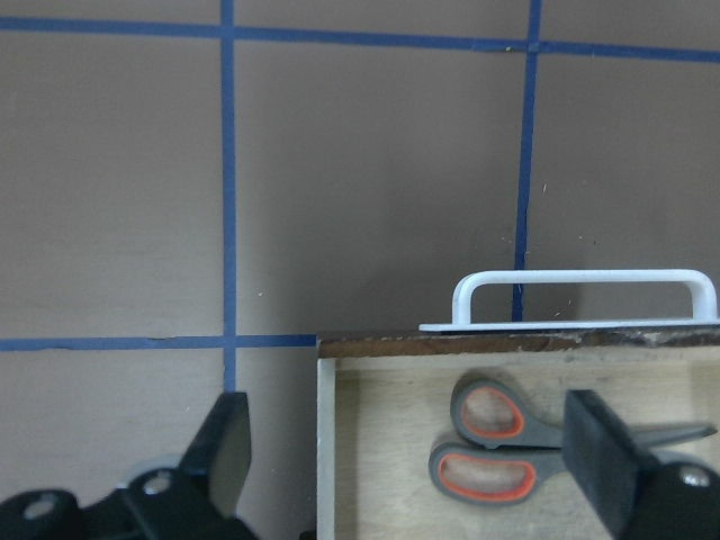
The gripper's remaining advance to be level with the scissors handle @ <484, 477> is 6.2 in.
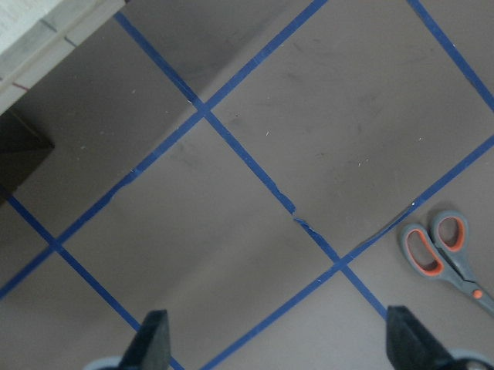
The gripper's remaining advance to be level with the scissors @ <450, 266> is 9.7 in.
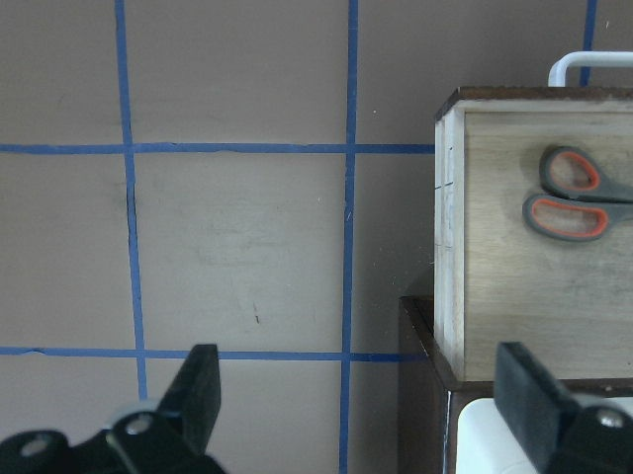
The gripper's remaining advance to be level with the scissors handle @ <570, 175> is 9.8 in.
